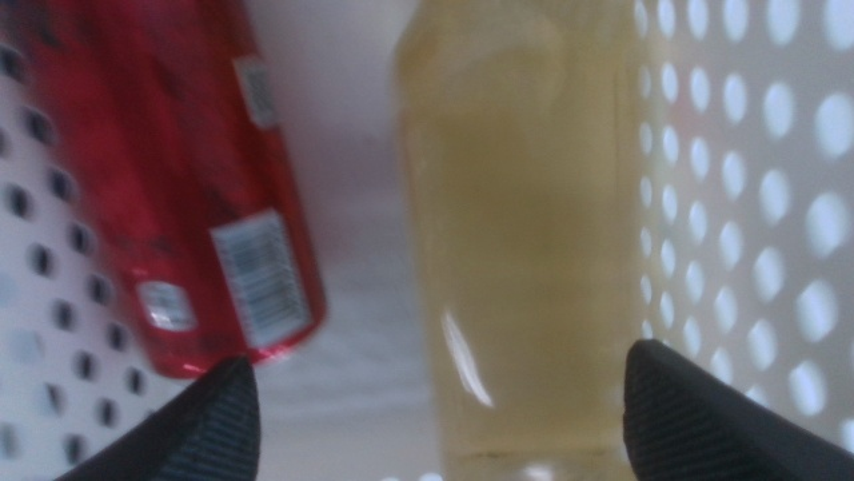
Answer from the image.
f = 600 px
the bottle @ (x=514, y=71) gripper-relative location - 3 cm right, then 5 cm up, then 11 cm forward.
